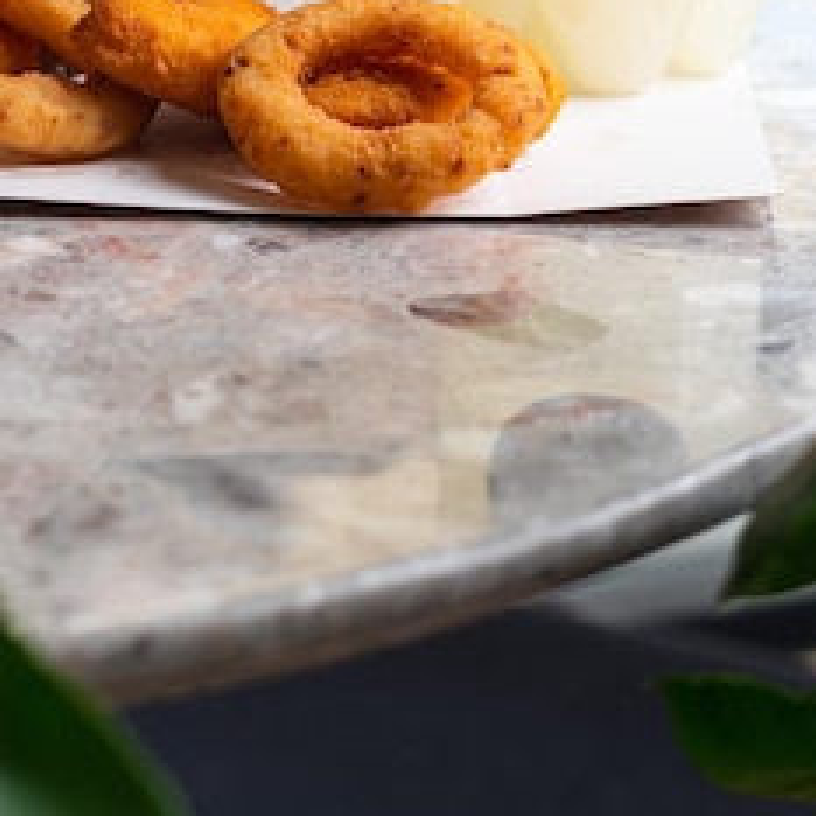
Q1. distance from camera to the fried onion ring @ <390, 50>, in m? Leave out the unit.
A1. 1.000

